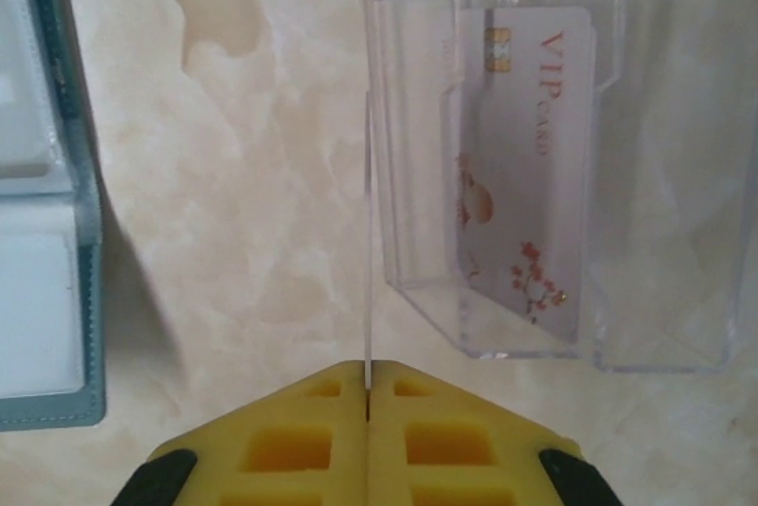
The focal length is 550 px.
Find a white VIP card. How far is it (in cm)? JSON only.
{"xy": [522, 107], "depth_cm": 14.1}
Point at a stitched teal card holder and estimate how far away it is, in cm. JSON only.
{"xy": [13, 351], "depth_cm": 17.2}
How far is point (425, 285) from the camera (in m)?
0.201
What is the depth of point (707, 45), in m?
0.177
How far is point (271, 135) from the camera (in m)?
0.179
